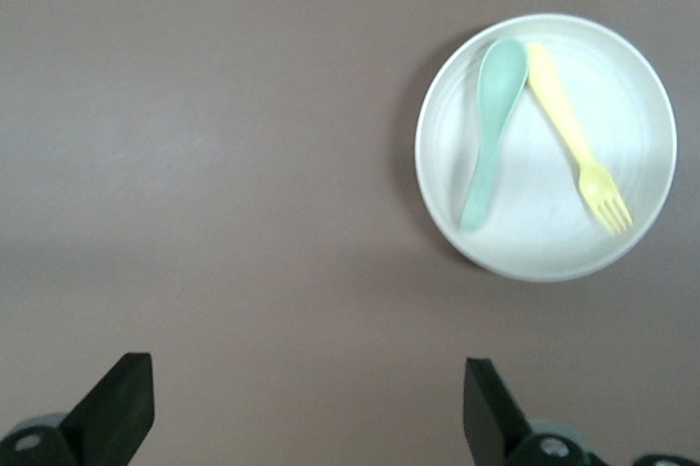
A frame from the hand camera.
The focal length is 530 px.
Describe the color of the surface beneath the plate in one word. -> Brownish-gray
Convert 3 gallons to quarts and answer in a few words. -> 12 quarts
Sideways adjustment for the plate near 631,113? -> right 239 millimetres
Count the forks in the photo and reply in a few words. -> One fork
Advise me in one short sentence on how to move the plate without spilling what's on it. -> Keep the plate level and lift it slowly by the rim so the utensils don't slide off.
